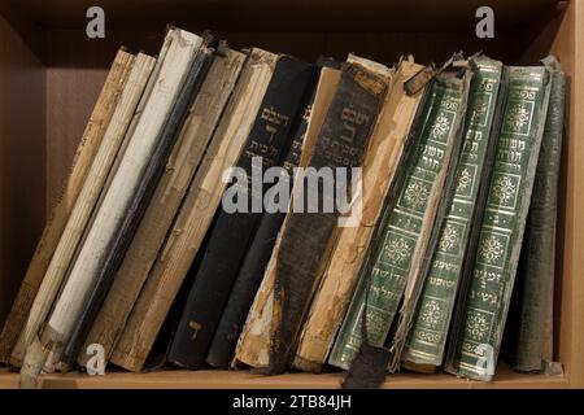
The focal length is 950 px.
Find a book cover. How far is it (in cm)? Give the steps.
Pixel: (121, 189)
Edge pixels: (51, 348), (191, 34)
Apparent size = √((191 − 51)² + (348 − 34)²) = 344 px
Actual size ≈ 31.9 cm
Distance from the camera = focal length × actual size / apparent size = 950 × 31.9 / 344 = 88.1 cm
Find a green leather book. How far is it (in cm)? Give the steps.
Pixel: (500, 227)
Edge pixels: (471, 378), (536, 66)
Apparent size = √((536 − 471)² + (378 − 66)²) = 319 px
Actual size ≈ 29.4 cm
Distance from the camera = focal length × actual size / apparent size = 950 × 29.4 / 319 = 87.6 cm
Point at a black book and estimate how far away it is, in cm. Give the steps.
Pixel: (140, 200)
Edge pixels: (65, 366), (210, 36)
Apparent size = √((210 − 65)² + (366 − 36)²) = 360 px
Actual size ≈ 33.2 cm
Distance from the camera = focal length × actual size / apparent size = 950 × 33.2 / 360 = 87.6 cm
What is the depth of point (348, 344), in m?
0.880
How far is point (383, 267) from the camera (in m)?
0.879
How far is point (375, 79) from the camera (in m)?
0.879
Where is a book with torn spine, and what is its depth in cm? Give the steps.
Pixel: (166, 199)
Edge pixels: (83, 365), (234, 51)
Apparent size = √((234 − 83)² + (365 − 51)²) = 348 px
Actual size ≈ 32.5 cm
Distance from the camera = focal length × actual size / apparent size = 950 × 32.5 / 348 = 88.7 cm
